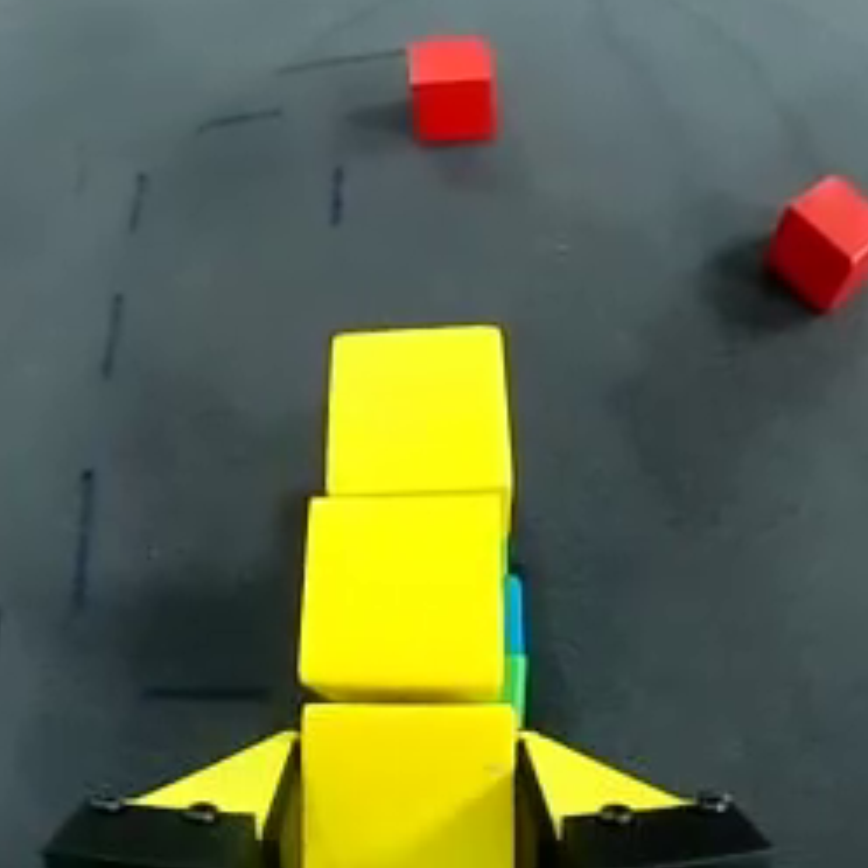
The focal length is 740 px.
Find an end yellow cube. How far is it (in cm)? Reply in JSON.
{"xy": [421, 397], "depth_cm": 12.4}
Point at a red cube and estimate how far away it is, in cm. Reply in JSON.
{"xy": [834, 236], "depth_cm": 20.0}
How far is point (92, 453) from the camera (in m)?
0.230
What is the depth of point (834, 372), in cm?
21.5
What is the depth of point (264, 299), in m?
0.248
